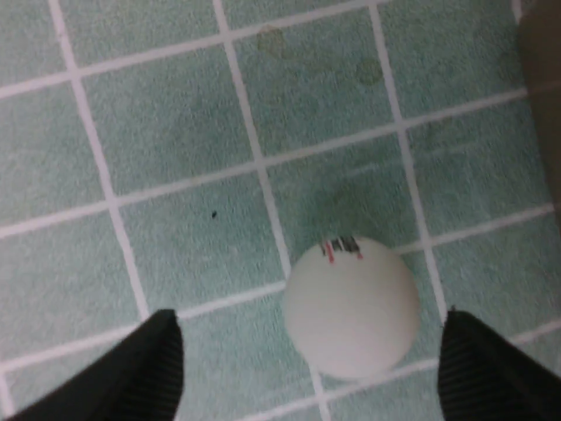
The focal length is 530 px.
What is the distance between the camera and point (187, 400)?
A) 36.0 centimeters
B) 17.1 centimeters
B
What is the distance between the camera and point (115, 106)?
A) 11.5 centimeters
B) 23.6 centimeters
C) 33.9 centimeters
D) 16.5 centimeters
D
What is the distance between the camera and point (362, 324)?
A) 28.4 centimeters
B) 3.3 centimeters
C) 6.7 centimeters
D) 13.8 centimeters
D
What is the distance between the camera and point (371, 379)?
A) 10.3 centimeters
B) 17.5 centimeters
B
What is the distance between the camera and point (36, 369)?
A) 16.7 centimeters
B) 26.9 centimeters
A
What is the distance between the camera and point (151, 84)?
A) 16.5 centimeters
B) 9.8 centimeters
A
